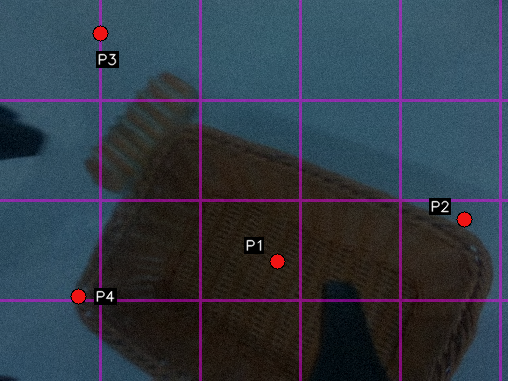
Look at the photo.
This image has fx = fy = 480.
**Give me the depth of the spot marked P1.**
About 18.2 inches from the camera.

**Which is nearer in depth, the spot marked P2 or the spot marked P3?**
The spot marked P2 is closer to the camera.

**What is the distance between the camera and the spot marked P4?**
Looks like 16.4 inches.

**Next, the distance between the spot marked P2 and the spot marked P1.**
I'd say 6.7 inches.

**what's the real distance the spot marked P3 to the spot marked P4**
14.0 inches or so.

